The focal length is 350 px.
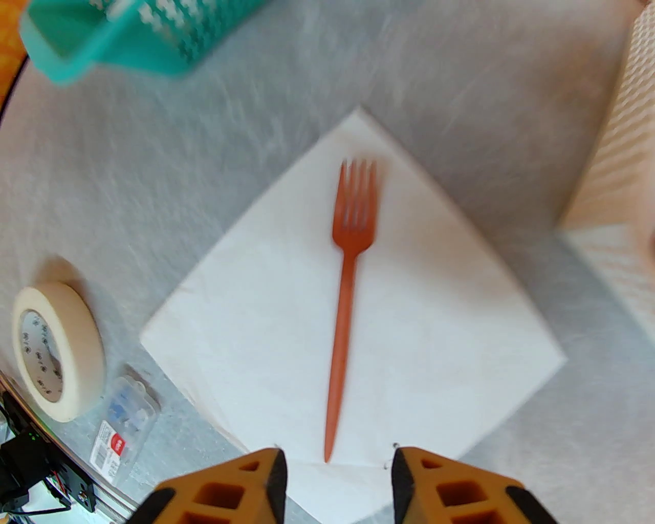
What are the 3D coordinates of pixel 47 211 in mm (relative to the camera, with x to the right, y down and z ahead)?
(-261, -65, 221)

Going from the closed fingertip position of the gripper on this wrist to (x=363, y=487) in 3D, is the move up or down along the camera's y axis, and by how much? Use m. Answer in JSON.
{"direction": "down", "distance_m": 0.089}

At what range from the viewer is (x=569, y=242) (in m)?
0.167

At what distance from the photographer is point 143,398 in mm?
207

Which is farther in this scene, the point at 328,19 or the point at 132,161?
the point at 132,161

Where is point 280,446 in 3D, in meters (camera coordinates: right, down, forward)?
(-0.034, 0.107, 0.203)

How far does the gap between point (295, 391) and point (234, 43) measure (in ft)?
0.771

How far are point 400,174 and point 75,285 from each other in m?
0.259

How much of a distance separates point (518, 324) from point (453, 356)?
1.72 inches

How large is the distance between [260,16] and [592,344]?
0.316 m

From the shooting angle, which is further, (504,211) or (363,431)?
(363,431)

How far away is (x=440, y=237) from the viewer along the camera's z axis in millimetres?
179

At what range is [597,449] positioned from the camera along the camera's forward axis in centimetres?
17.2

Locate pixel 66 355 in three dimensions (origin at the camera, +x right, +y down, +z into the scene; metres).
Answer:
(-0.194, 0.054, 0.186)

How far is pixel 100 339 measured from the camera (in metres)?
0.218

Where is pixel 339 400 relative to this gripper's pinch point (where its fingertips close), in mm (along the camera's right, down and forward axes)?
(2, 21, 103)

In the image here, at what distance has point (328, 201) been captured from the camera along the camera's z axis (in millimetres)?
185

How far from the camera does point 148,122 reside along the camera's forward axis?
0.652 ft

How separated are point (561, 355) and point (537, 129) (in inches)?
5.51

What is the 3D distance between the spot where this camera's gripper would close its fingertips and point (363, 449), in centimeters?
12.0

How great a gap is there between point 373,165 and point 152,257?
0.152m

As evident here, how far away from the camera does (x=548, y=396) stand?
0.578 ft

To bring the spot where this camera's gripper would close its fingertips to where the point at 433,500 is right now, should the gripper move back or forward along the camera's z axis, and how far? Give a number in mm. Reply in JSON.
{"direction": "back", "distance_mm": 29}

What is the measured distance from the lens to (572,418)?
0.174 meters

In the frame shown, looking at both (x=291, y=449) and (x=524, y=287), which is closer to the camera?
(x=524, y=287)
